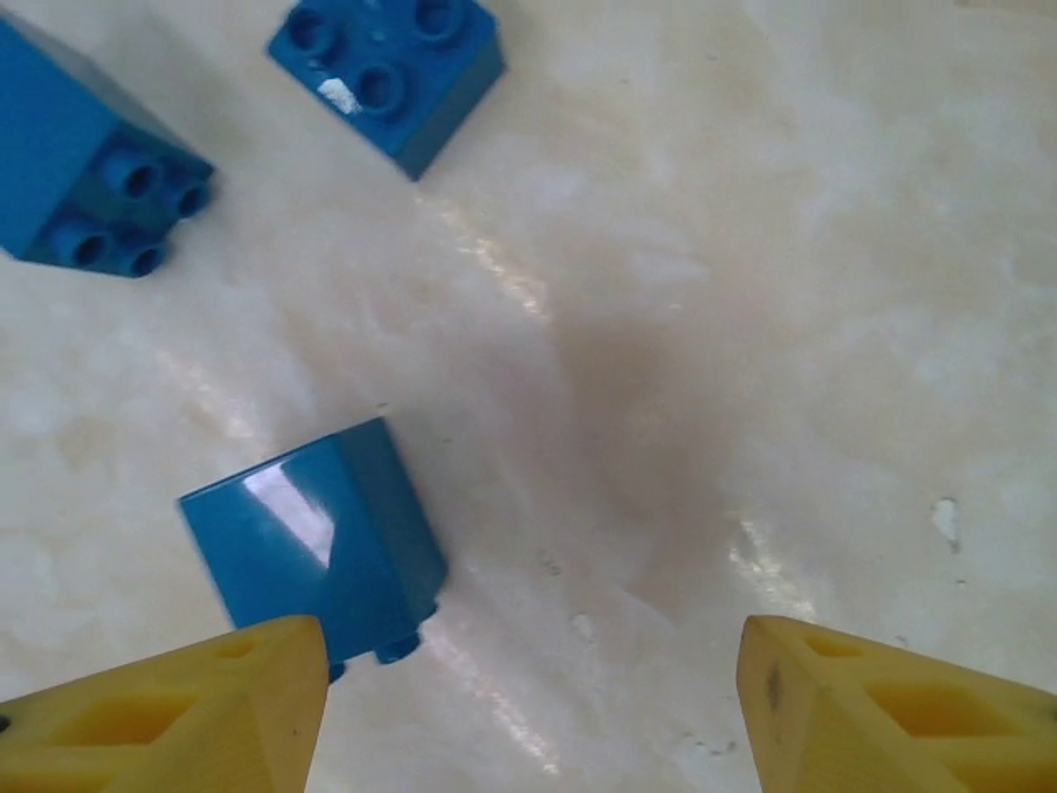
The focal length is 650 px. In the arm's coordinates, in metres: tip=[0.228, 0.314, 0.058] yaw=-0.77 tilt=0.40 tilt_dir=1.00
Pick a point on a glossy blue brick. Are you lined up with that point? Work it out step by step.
Glossy blue brick: at (309, 554)
Going straight down, the gripper lands at: (550, 550)
Gap right in the image ≈ -0.041 m
Gap up in the image ≈ 0.008 m
Image right, in the arm's axes = (cos(yaw), sin(yaw)) = (cos(-0.77), sin(-0.77)) = (0.718, -0.696)
Image up, in the arm's axes = (-sin(yaw), cos(yaw)) = (0.696, 0.718)
Move = gap right × image right + gap up × image up = -0.041 × (0.718, -0.696) + 0.008 × (0.696, 0.718) = (-0.024, 0.034) m
Goal = tip + move = (0.228, 0.314) + (-0.024, 0.034) = (0.204, 0.348) m
Length of the move = √((-0.024)² + 0.034²) = 0.042 m
Lined up (within 0.02 m)? 0.042 ≥ 0.02, so no
